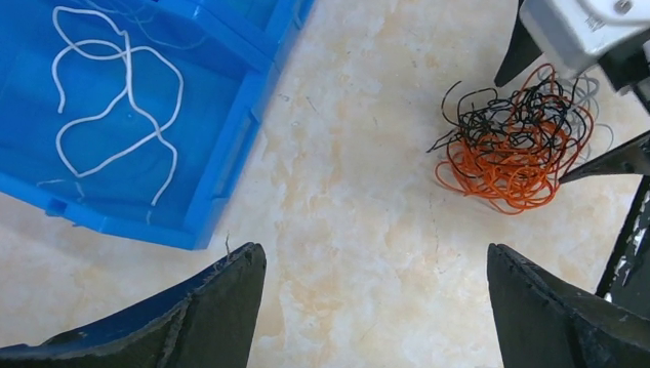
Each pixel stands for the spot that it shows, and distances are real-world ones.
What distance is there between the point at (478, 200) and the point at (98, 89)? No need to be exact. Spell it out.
thirteen inches
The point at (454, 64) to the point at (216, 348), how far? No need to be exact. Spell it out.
thirteen inches
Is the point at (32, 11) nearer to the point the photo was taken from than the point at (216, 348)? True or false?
false
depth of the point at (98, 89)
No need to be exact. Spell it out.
sixteen inches
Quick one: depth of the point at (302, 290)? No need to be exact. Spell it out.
fifteen inches
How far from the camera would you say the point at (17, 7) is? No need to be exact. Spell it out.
fifteen inches
